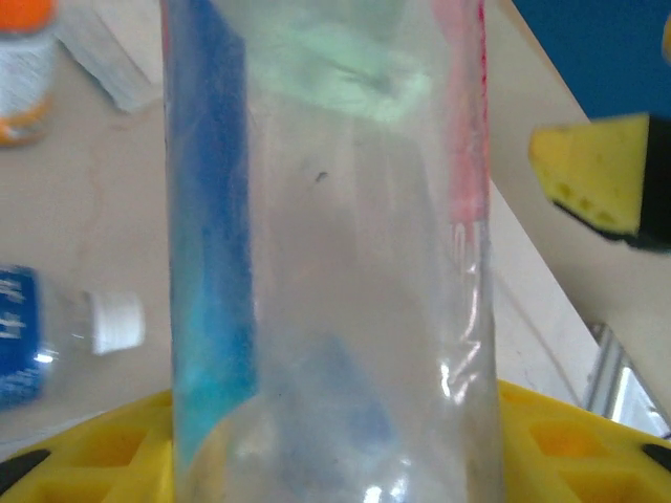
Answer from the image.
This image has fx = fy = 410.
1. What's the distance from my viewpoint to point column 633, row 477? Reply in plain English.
The range from the camera to point column 633, row 477 is 5.4 cm.
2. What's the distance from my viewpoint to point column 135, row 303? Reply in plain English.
The range from the camera to point column 135, row 303 is 20.7 cm.
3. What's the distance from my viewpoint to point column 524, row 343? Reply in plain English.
The range from the camera to point column 524, row 343 is 47.8 cm.
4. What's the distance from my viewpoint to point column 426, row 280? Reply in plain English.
The range from the camera to point column 426, row 280 is 6.8 cm.
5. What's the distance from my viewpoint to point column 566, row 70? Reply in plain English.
The range from the camera to point column 566, row 70 is 54.0 cm.
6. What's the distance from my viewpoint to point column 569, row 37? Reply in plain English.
The range from the camera to point column 569, row 37 is 52.4 cm.
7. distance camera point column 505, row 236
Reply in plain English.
The distance between the lens and point column 505, row 236 is 55.0 cm.
